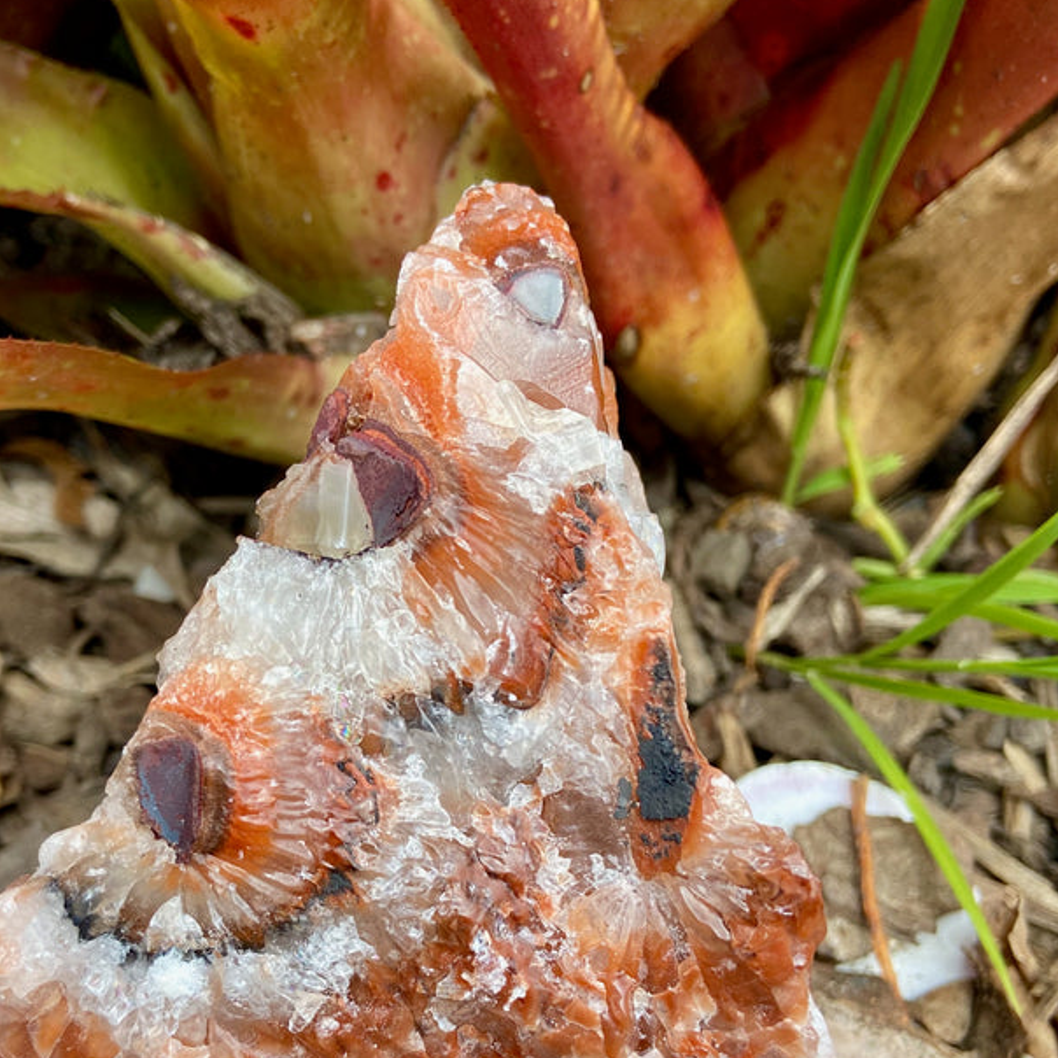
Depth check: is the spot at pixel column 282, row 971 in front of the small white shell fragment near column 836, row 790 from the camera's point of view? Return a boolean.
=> True
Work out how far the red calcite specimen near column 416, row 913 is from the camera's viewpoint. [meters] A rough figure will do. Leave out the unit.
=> 0.19
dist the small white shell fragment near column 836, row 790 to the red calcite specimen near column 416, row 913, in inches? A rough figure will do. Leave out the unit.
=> 3
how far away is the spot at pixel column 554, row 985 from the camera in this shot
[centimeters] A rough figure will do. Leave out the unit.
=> 19
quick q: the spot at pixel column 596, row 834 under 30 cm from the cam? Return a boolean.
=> True
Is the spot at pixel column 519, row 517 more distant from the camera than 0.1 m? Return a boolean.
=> True
